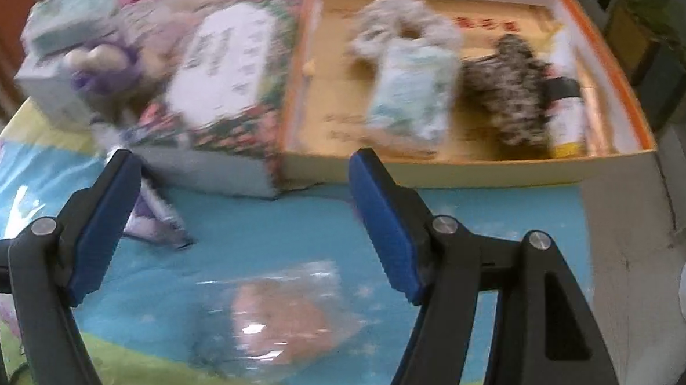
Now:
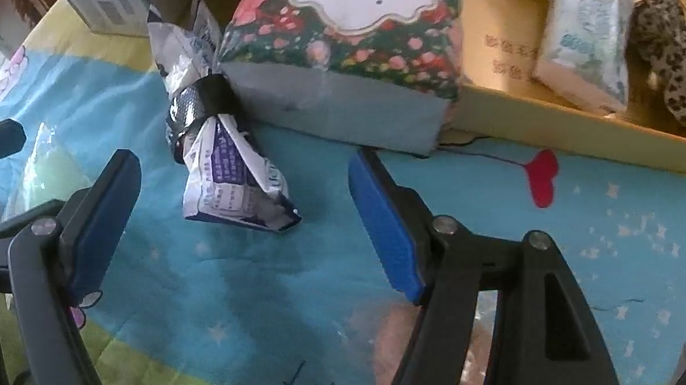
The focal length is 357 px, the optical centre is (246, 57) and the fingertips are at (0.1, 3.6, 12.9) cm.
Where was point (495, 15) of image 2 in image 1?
[337, 97]
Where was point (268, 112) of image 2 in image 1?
[167, 176]
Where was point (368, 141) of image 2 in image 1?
[231, 191]
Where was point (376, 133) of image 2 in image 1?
[232, 185]
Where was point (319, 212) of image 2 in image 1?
[203, 236]
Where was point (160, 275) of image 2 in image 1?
[109, 283]
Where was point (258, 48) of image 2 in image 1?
[152, 138]
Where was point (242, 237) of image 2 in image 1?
[158, 254]
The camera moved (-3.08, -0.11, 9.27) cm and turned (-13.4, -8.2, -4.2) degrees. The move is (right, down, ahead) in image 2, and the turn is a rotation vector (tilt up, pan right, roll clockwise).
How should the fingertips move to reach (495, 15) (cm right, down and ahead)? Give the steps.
Same point in image 1: (337, 97)
Lens distortion: too large to triangulate
Depth by eye ≈ 15.8 cm
Right of the camera ≈ 13.5 cm
Down from the camera ≈ -2.3 cm
From the fingertips = (right, down, depth) − fingertips = (13.5, -2.3, 15.8) − (0.1, 3.6, 12.9) = (13.4, -5.9, 2.9) cm
Would the fingertips close on that exact spot? no
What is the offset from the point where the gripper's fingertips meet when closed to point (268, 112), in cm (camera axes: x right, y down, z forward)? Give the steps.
Same point in image 1: (167, 176)
Lens distortion: too large to triangulate
Depth by eye ≈ 14.7 cm
Right of the camera = (x − centre x) × depth / focal length = (268 − 246) × 14.7 / 357 = 0.9 cm
Down from the camera = (y − centre y) × depth / focal length = (112 − 57) × 14.7 / 357 = 2.3 cm
From the fingertips = (right, down, depth) − fingertips = (0.9, 2.3, 14.7) − (0.1, 3.6, 12.9) = (0.8, -1.3, 1.8) cm
Would the fingertips close on that exact spot? no
